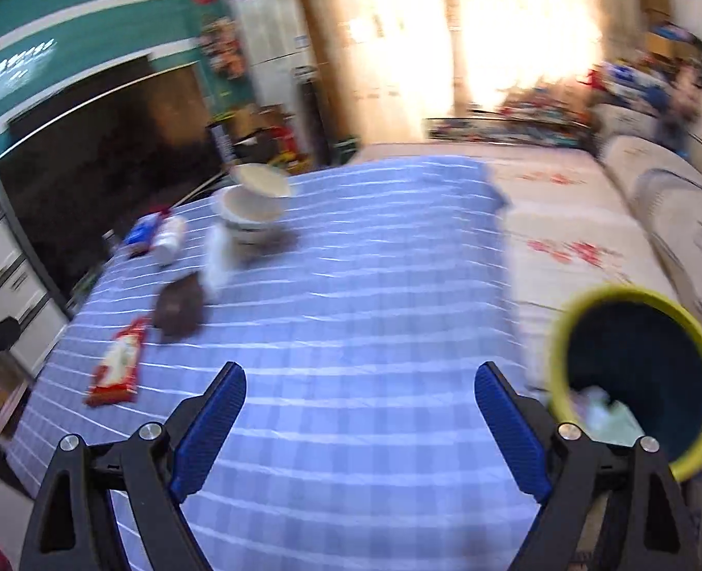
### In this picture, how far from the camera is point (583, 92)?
Estimated at 166.5cm.

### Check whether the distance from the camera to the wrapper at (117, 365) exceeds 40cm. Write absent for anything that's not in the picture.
no

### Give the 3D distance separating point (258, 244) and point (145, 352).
My estimate is 18.8cm.

